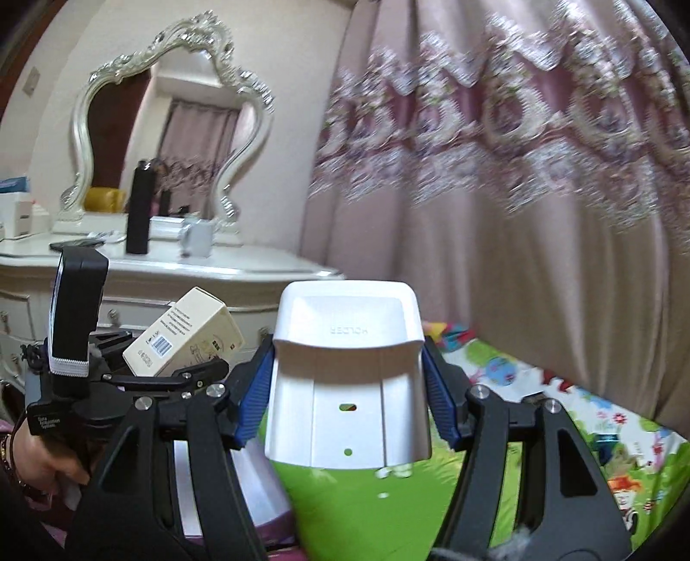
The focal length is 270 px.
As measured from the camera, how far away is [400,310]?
0.110m

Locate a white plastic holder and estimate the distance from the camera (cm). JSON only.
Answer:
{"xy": [347, 370], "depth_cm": 10.5}

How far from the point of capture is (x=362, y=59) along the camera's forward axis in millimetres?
870

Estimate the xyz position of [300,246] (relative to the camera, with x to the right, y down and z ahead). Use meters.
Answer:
(-0.198, -0.101, 1.103)

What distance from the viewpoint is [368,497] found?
0.239 metres

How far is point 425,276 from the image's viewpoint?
730 mm

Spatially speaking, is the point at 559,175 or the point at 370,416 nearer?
the point at 370,416

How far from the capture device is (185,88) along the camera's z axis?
2.374 m

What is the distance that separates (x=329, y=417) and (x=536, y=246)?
612mm

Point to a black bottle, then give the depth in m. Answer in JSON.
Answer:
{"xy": [140, 212], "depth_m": 0.440}

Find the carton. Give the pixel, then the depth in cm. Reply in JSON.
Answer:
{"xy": [186, 332], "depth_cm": 16.9}

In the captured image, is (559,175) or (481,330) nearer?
(559,175)

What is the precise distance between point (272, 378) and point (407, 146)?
0.865 meters

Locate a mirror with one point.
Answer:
[164, 129]

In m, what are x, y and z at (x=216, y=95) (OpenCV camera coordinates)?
(-1.807, -2.403, 2.731)

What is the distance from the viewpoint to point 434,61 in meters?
0.612

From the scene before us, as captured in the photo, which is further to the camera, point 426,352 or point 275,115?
point 275,115

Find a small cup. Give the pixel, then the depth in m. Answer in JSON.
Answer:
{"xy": [196, 237], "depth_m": 0.546}

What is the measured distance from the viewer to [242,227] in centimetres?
94.5

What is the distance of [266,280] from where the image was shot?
0.554 meters

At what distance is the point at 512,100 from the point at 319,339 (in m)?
0.716

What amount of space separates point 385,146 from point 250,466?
90.5 centimetres
